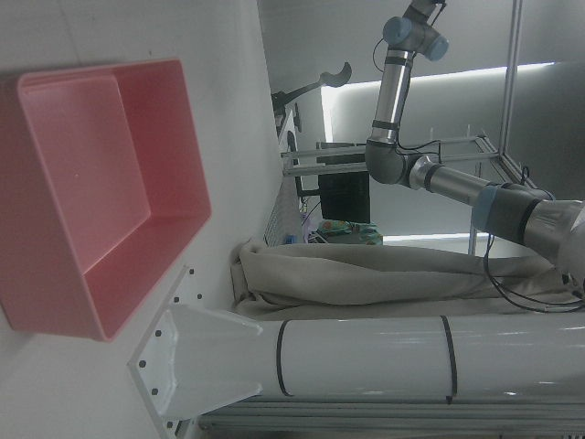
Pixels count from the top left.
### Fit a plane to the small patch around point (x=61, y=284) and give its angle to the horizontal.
approximately 86°

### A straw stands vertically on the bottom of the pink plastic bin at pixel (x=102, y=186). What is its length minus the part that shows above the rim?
approximately 9.7 cm

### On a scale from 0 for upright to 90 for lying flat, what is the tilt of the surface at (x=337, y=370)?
approximately 2°

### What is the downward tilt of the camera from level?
approximately 9°

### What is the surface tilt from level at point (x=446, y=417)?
approximately 86°

